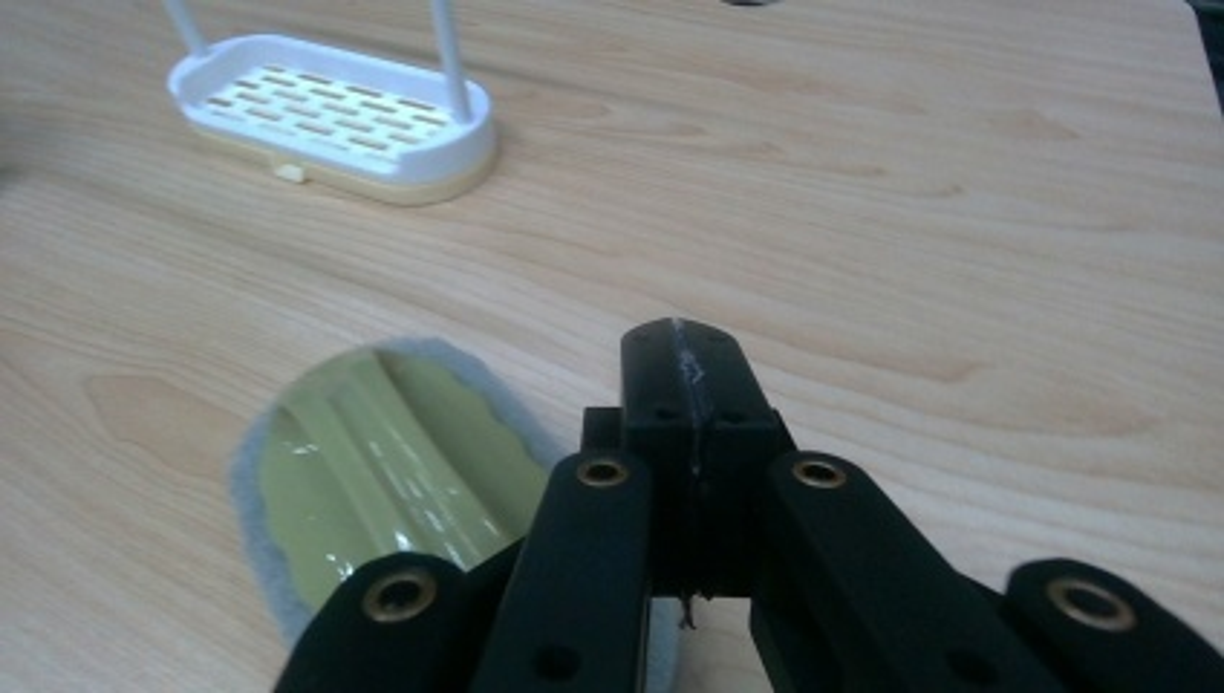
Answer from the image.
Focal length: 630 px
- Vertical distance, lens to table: 17.3cm
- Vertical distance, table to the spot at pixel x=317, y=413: 3.9cm
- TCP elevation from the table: 8.1cm
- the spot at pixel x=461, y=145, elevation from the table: 2.2cm
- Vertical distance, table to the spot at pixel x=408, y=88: 1.6cm
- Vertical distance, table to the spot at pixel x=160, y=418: 0.0cm
